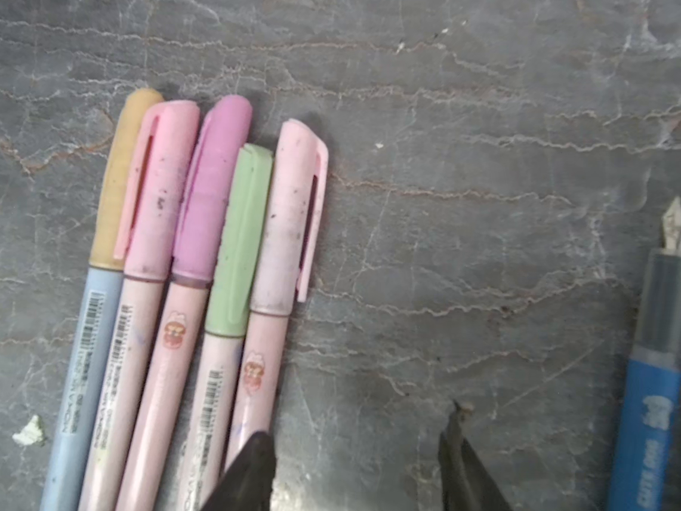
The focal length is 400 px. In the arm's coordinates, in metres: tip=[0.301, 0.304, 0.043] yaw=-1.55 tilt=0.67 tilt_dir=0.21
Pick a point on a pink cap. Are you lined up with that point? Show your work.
Pink cap: at (227, 120)
Spot straight below the gripper: (364, 422)
Error right in the image ≈ -0.044 m
Error up in the image ≈ 0.089 m
Image right, in the arm's axes = (cos(yaw), sin(yaw)) = (cos(-1.55), sin(-1.55)) = (0.021, -1.000)
Image up, in the arm's axes = (-sin(yaw), cos(yaw)) = (1.000, 0.021)
Move = error right × image right + error up × image up = -0.044 × (0.021, -1.000) + 0.089 × (1.000, 0.021) = (0.088, 0.046) m
Goal = tip + move = (0.301, 0.304) + (0.088, 0.046) = (0.389, 0.350) m
Distance to move = √(0.088² + 0.046²) = 0.099 m
Lined up (within 0.02 m)? 0.099 ≥ 0.02, so no
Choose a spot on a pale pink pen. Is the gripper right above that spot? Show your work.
Pale pink pen: at (168, 132)
Spot straight below the gripper: (364, 422)
Error right in the image ≈ -0.064 m
Error up in the image ≈ 0.085 m
Image right, in the arm's axes = (cos(yaw), sin(yaw)) = (cos(-1.55), sin(-1.55)) = (0.021, -1.000)
Image up, in the arm's axes = (-sin(yaw), cos(yaw)) = (1.000, 0.021)
Move = error right × image right + error up × image up = -0.064 × (0.021, -1.000) + 0.085 × (1.000, 0.021) = (0.084, 0.066) m
Goal = tip + move = (0.301, 0.304) + (0.084, 0.066) = (0.385, 0.370) m
Distance to move = √(0.084² + 0.066²) = 0.107 m
Lined up (within 0.02 m)? 0.107 ≥ 0.02, so no
